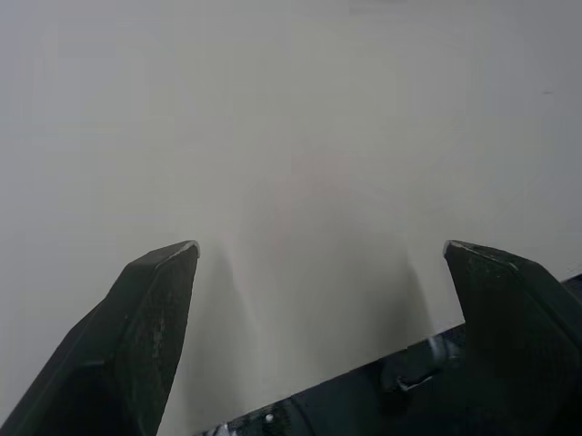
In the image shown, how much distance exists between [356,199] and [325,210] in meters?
0.01

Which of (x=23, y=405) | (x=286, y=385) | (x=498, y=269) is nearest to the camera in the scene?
(x=23, y=405)

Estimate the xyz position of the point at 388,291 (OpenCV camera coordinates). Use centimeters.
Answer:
(3.1, 2.4, 11.6)

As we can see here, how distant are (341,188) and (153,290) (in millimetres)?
80

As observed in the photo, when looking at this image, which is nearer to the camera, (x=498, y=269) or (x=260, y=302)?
(x=498, y=269)

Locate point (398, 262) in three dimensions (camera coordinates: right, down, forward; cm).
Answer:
(3.5, 1.5, 12.0)

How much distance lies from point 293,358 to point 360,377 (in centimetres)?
2.2

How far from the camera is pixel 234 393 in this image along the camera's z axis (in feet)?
0.34

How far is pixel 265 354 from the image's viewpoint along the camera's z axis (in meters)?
0.11

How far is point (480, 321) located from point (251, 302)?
0.212 ft

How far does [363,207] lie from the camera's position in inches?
5.00

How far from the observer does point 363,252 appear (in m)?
0.12

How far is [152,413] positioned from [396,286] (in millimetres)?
80

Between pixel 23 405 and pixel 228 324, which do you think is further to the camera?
pixel 228 324

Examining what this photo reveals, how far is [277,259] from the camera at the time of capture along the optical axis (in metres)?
0.12

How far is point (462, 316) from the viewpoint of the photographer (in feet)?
0.38

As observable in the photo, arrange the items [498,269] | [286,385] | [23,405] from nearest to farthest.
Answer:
[23,405] → [498,269] → [286,385]

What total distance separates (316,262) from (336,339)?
0.081 feet

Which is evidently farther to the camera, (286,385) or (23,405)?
(286,385)

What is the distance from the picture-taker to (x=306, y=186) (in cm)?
13.0

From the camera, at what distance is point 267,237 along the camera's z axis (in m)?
0.12

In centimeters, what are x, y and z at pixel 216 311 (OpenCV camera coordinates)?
(-2.4, 2.9, 11.2)

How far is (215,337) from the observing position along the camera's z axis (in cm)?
10.9
